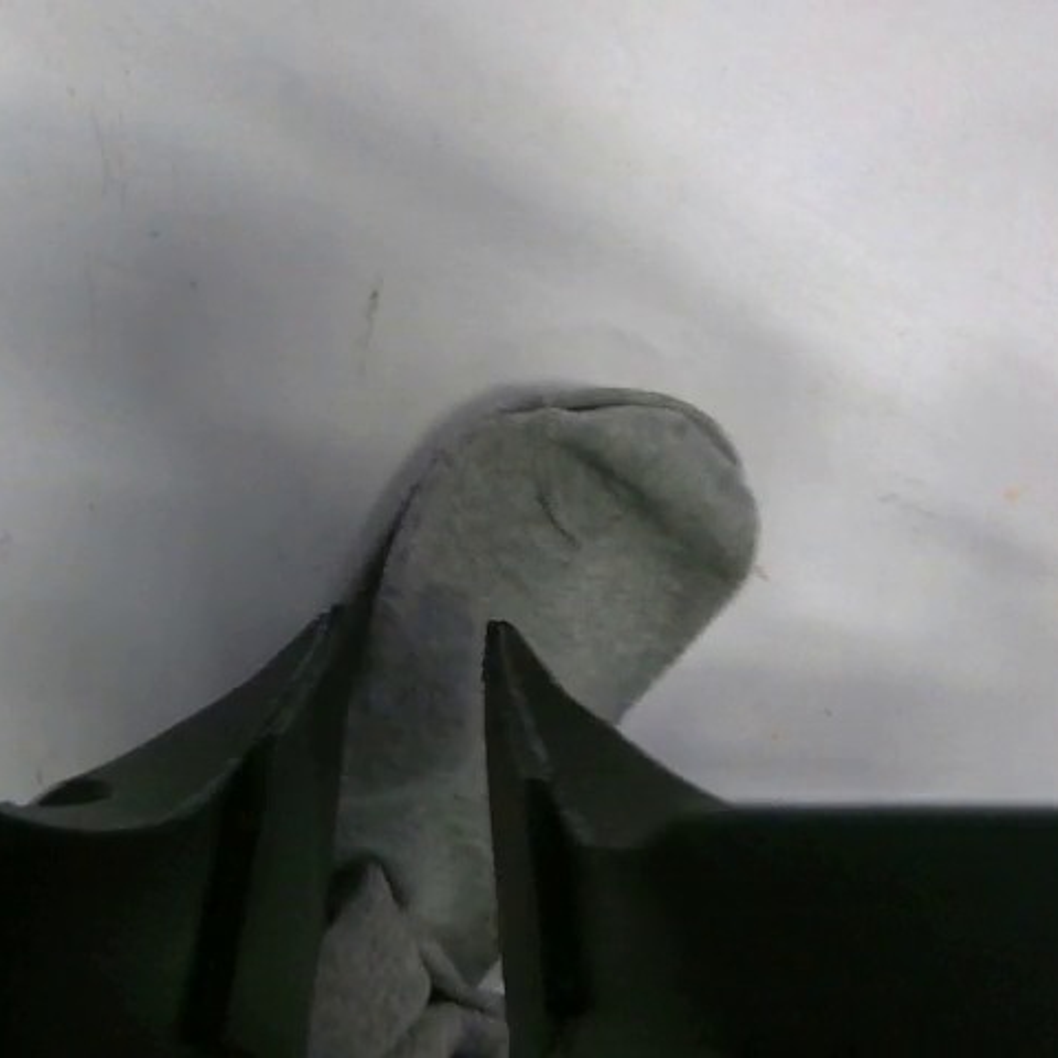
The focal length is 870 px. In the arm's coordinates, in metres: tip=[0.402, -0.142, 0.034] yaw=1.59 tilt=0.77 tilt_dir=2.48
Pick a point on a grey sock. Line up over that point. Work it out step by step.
Grey sock: at (589, 519)
Spot straight below the gripper: (373, 604)
Offset right in the picture: about 0.045 m
Offset up in the picture: about 0.012 m
Picture right, in the arm's axes = (cos(yaw), sin(yaw)) = (cos(1.59), sin(1.59)) = (-0.019, 1.000)
Picture up, in the arm's axes = (-sin(yaw), cos(yaw)) = (-1.000, -0.019)
Move = offset right * picture right + offset up * picture up = 0.045 * (-0.019, 1.000) + 0.012 * (-1.000, -0.019) = (-0.013, 0.045) m
Target = tip + move = (0.402, -0.142) + (-0.013, 0.045) = (0.389, -0.097) m
Length of the move = sqrt((-0.013)^2 + 0.045^2) = 0.047 m
Lined up already (within 0.02 m)? 0.047 >= 0.02, so no
